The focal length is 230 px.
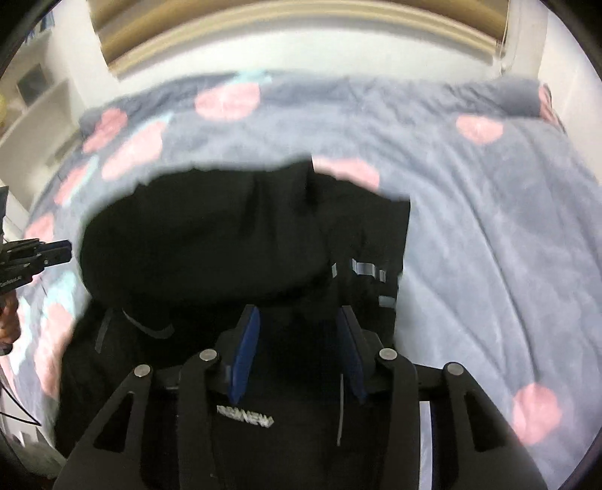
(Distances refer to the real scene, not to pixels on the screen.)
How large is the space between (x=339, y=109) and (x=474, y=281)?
434 millimetres

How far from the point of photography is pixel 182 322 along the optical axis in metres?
0.231

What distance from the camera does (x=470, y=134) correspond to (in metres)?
0.350

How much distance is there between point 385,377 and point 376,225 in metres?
0.228

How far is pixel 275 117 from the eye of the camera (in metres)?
0.459

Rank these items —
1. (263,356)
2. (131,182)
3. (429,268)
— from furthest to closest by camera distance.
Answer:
(131,182) → (429,268) → (263,356)

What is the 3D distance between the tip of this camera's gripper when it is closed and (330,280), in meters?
0.119

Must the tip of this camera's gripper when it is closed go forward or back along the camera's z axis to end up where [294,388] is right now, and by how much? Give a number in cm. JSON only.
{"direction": "forward", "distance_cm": 6.5}

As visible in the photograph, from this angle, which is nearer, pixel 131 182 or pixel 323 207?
pixel 323 207

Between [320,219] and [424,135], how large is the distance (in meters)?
0.316

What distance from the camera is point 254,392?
19.2cm

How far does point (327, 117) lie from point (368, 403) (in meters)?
0.503

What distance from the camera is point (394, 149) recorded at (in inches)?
14.61

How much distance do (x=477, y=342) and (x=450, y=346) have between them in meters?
0.044

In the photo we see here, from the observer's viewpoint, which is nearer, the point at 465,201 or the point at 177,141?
the point at 465,201

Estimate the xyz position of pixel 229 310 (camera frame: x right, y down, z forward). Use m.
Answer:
(-0.076, 0.067, 0.238)

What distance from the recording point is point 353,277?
0.242 m

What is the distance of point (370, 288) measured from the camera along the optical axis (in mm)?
235

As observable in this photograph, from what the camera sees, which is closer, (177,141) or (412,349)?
(412,349)

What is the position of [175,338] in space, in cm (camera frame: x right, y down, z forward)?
(-14.2, 10.3, 22.2)

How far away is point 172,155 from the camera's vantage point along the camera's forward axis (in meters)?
0.406

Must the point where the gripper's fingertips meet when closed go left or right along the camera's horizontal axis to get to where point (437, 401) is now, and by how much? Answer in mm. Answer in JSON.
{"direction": "right", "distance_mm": 49}

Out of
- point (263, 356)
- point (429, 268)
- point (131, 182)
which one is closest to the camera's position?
point (263, 356)

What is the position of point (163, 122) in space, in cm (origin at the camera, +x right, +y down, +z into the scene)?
(-37.2, -34.3, 48.5)

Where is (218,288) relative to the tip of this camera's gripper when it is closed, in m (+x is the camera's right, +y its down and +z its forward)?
(-0.088, 0.006, 0.105)

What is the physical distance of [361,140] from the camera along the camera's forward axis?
38.9 cm

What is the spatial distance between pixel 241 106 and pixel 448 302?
587 mm
